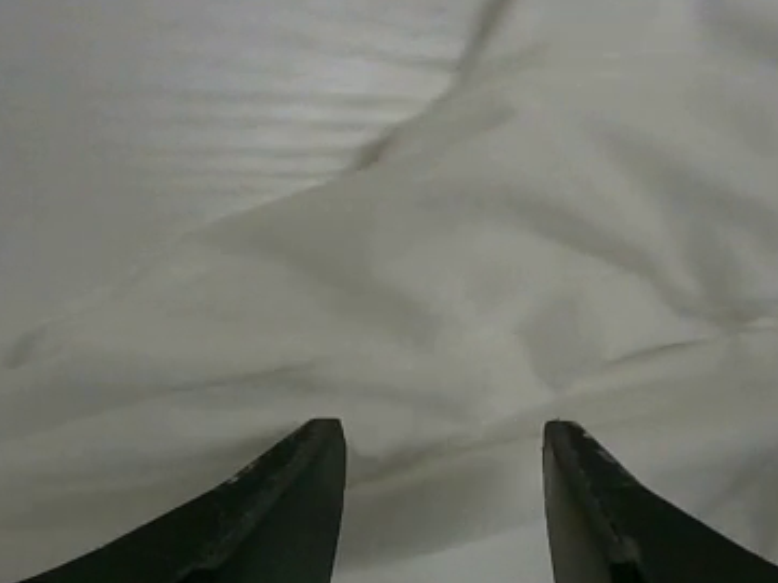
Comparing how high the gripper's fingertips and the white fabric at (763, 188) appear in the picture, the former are lower.
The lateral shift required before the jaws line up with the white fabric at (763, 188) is 79 millimeters to the right.
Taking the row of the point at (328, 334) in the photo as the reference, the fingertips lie below it.
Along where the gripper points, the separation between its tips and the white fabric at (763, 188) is 81 millimeters.
